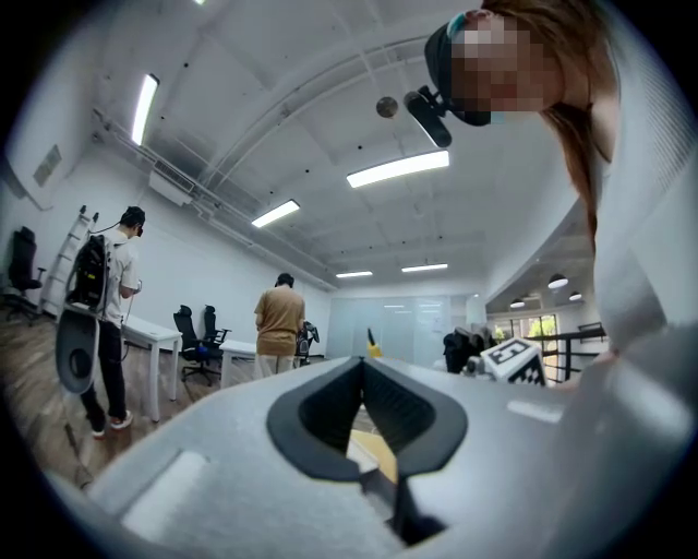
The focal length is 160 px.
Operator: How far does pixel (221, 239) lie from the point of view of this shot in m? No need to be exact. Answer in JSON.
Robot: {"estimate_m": 2.8}
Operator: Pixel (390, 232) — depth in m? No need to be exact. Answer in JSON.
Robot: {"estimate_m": 3.9}
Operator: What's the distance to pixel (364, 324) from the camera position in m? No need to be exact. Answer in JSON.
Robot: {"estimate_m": 4.8}
